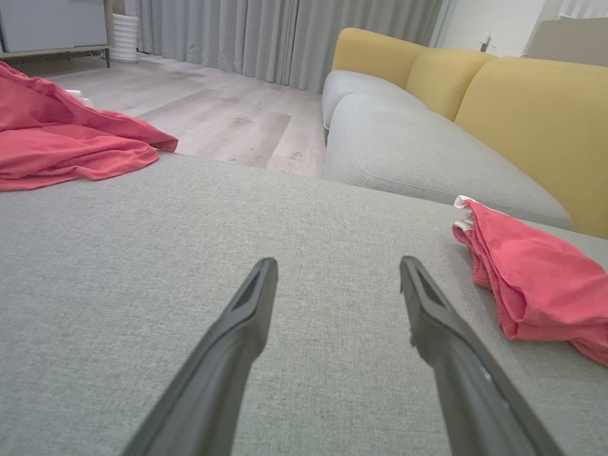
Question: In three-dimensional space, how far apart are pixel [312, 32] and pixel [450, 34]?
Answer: 138.3 centimeters

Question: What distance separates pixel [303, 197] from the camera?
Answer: 38.0 centimeters

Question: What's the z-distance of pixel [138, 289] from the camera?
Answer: 22.1 centimeters

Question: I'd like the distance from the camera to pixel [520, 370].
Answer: 20.0 centimeters

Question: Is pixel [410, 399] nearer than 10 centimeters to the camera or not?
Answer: no

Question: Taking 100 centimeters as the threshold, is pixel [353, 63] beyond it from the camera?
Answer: yes

